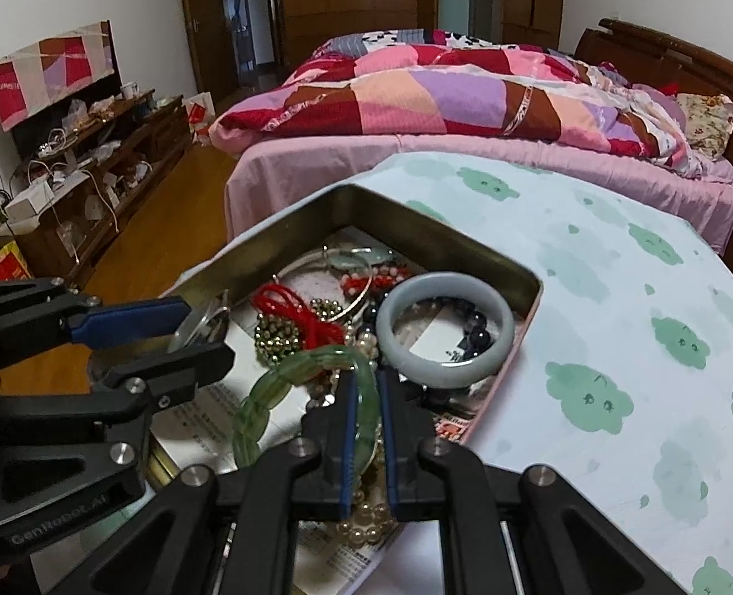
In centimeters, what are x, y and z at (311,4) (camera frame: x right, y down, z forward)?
(-47.2, -256.7, 214.7)

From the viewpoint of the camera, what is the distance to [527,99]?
2.444 feet

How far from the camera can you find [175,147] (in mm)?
1755

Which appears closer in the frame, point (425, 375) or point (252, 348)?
point (425, 375)

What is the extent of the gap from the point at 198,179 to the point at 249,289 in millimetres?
1804

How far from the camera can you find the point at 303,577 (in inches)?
4.16

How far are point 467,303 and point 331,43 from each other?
188.4 centimetres

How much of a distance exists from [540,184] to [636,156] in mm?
890

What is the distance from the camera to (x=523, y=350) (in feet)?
0.630

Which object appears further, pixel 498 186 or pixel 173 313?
pixel 498 186

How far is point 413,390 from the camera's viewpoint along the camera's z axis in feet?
0.534

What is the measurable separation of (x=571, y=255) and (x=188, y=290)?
275 millimetres

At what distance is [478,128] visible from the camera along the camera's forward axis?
75.0 centimetres

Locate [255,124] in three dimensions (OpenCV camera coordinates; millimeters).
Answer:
(-276, -434, 748)

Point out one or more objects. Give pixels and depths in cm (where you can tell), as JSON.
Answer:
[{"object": "pale grey bangle", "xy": [444, 325]}, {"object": "green jade bangle", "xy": [274, 393]}, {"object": "cluttered low cabinet", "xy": [78, 174]}, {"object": "metal tin", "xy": [430, 225], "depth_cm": 20.4}]

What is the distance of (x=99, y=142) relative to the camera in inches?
47.32

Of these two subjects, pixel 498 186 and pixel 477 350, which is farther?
pixel 498 186

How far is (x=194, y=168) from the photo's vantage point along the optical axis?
5.773 feet
